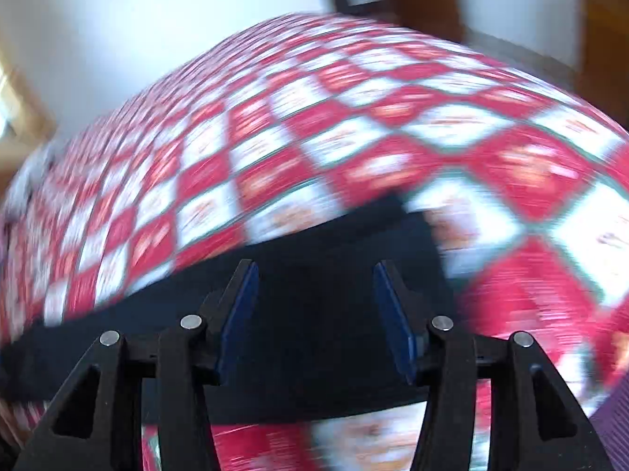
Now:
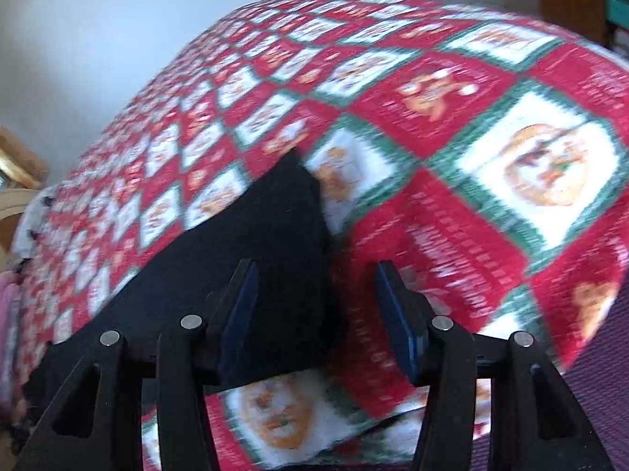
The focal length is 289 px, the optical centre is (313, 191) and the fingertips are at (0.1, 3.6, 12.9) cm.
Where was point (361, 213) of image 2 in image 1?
[482, 262]
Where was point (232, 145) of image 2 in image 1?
[303, 160]
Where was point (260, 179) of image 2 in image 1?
[359, 206]
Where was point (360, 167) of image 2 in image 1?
[479, 220]
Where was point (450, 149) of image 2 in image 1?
[549, 220]
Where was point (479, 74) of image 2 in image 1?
[565, 157]
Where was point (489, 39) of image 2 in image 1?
[568, 124]
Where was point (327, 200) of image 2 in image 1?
[440, 243]
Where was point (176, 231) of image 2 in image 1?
[233, 238]
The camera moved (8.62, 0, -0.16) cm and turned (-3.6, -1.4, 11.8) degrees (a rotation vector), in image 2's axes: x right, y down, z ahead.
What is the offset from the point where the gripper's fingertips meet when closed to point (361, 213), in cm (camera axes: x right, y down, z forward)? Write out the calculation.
Match in image 1: (482, 262)
Lens distortion: too large to triangulate
Estimated depth ≈ 14.9 cm
Right of the camera = (x - centre x) · depth / focal length = (361 - 313) · 14.9 / 289 = 2.5 cm
Down from the camera = (y - centre y) · depth / focal length = (213 - 191) · 14.9 / 289 = 1.1 cm
From the fingertips = (right, down, depth) - fingertips = (2.5, 1.1, 14.9) - (0.1, 3.6, 12.9) = (2.4, -2.5, 2.0) cm
Is that point where the fingertips would close? no
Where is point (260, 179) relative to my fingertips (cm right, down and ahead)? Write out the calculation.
Match in image 1: (359, 206)
Lens distortion: small
Without the rotation = (359, 206) rotated by (3.6, 1.4, -11.8) degrees = (366, 177)
Shift in x = 366 - 260 = 106 px
Pixels from centre = 366 - 313 = 53 px
Depth = (focal length · move right - pixels from centre · move ahead) / shift = (289 · 8.62 - 53 · (-0.16)) / 106 = (2491.18 - (-8.48)) / 106 = 2499.66 / 106 = 23.6 cm
Right of the camera = (x - centre x) · depth / focal length = (260 - 313) · 23.6 / 289 = -4.3 cm
Down from the camera = (y - centre y) · depth / focal length = (179 - 191) · 23.6 / 289 = -1.0 cm
From the fingertips = (right, down, depth) - fingertips = (-4.3, -1.0, 23.6) - (0.1, 3.6, 12.9) = (-4.4, -4.6, 10.7) cm
Is that point where the fingertips would close? no
